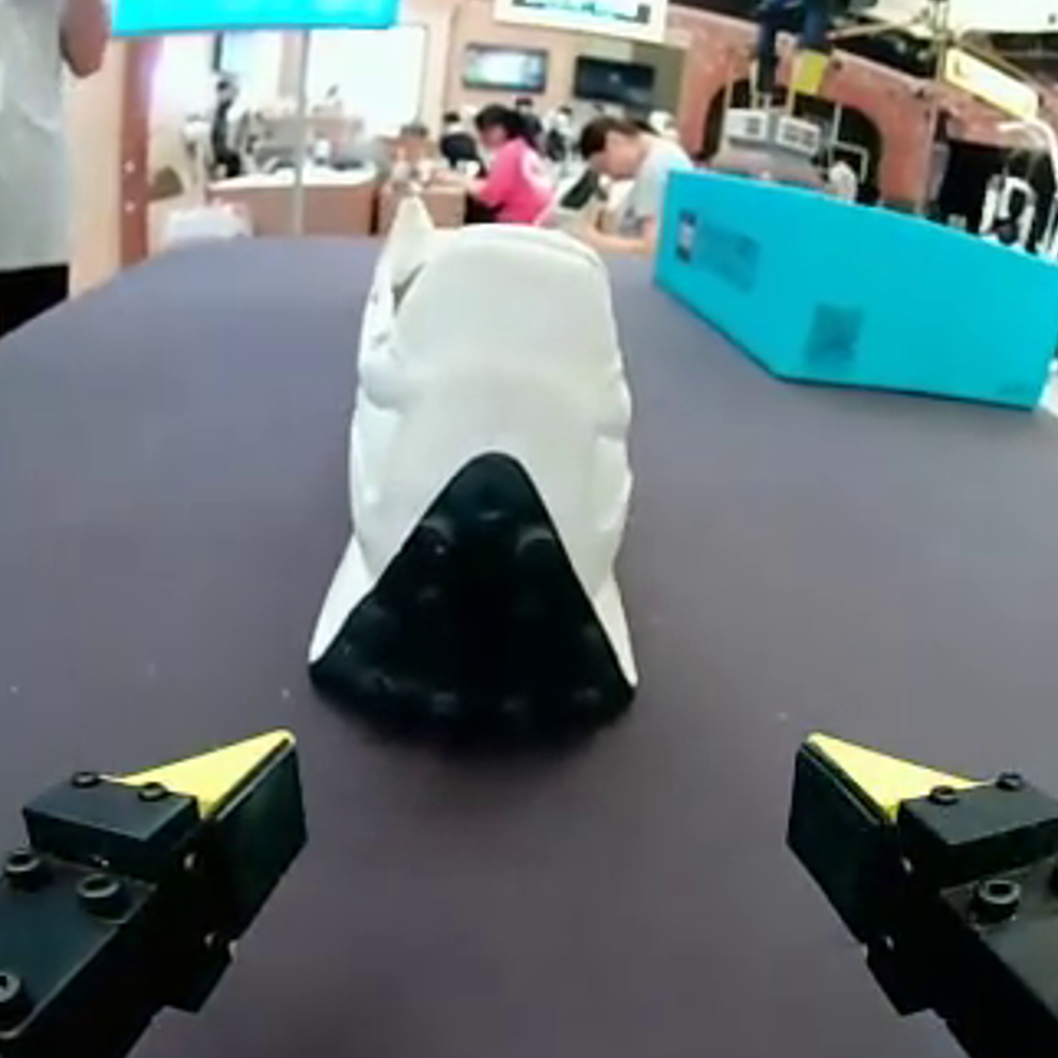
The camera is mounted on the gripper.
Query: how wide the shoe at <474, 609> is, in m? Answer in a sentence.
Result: A grasp on the shoe at <474, 609> requires a jaw opening of about 0.069 m.
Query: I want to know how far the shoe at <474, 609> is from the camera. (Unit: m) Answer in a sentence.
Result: Measured from the camera, the shoe at <474, 609> is 0.150 m away.
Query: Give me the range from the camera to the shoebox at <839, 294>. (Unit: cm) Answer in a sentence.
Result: From the viewpoint of this photo, the shoebox at <839, 294> is 46.0 cm away.
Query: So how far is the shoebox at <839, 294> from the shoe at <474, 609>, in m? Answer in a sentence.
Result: The distance from the shoebox at <839, 294> to the shoe at <474, 609> is 0.421 m.
